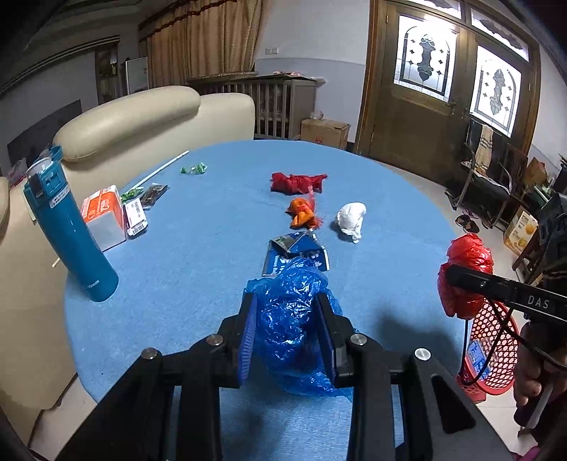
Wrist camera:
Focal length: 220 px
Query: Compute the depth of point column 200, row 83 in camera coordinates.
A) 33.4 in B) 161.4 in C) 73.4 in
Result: C) 73.4 in
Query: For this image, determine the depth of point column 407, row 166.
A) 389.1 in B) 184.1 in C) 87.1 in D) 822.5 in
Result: C) 87.1 in
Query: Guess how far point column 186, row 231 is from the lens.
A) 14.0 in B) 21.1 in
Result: A) 14.0 in
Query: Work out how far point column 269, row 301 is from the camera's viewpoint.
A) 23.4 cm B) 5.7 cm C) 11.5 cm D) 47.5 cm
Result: C) 11.5 cm
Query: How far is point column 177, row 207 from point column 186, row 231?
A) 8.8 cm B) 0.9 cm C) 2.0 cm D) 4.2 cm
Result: A) 8.8 cm
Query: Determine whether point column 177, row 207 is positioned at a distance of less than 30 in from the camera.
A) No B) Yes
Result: B) Yes
